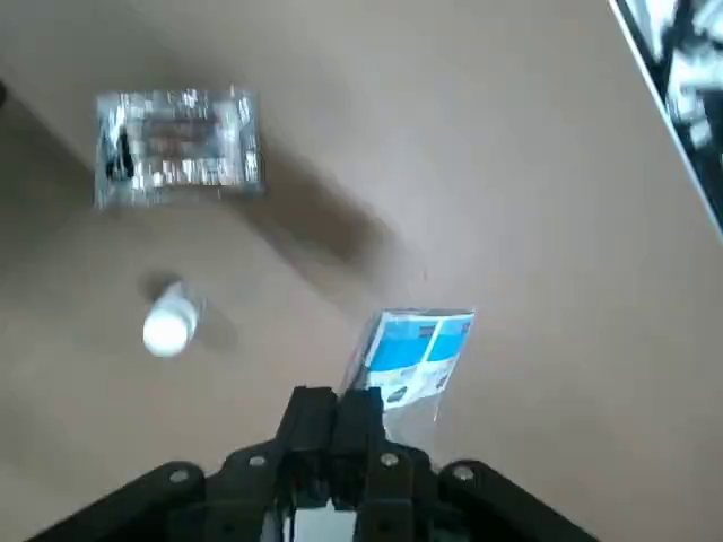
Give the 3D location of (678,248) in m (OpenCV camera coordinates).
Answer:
(0.282, -0.024, 0.389)

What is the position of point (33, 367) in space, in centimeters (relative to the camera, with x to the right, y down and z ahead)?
(-26.0, 7.2, 34.0)

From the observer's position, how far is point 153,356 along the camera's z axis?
0.351m

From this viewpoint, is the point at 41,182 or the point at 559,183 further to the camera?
the point at 559,183

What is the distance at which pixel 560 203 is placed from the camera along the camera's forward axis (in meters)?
0.358

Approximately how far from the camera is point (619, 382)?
430 millimetres

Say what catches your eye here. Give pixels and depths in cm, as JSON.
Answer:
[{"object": "foil packet", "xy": [177, 147], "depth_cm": 30.3}]

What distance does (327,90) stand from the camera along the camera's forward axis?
12.02 inches

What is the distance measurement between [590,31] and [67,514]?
58.8 centimetres

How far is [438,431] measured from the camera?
418 mm

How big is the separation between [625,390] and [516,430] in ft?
0.384

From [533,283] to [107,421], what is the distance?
1.251 feet

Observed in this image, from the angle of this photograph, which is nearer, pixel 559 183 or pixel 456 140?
pixel 456 140

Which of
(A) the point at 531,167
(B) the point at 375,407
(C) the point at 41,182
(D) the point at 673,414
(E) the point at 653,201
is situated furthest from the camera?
(D) the point at 673,414

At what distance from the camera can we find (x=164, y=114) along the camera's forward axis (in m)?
0.295

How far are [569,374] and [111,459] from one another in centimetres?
42.4

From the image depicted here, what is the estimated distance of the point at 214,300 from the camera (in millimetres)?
344

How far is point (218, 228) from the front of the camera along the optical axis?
326 mm
